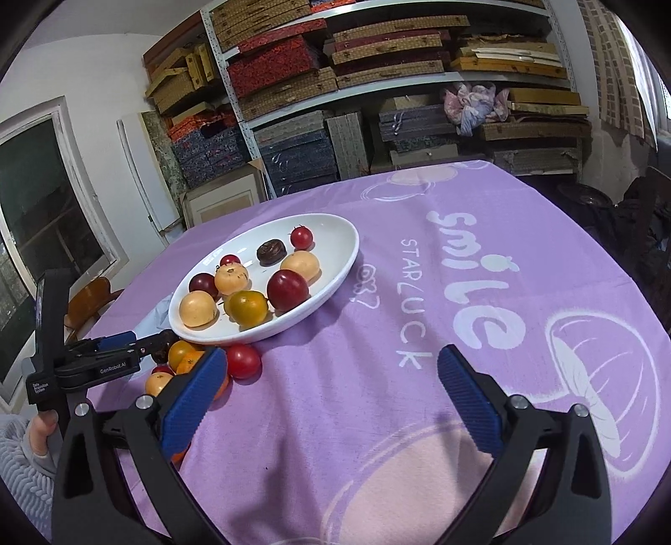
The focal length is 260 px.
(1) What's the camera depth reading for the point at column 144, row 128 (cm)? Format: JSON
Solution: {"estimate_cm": 113.4}
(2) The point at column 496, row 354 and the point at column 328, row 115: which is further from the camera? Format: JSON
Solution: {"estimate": "point at column 328, row 115"}
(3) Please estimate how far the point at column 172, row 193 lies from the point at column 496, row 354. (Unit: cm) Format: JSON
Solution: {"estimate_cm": 185.6}
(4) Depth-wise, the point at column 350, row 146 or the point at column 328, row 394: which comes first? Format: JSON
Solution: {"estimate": "point at column 328, row 394"}
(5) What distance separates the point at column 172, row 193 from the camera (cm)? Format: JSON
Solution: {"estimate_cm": 143.5}
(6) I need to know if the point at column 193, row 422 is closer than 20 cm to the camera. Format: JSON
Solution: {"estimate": true}
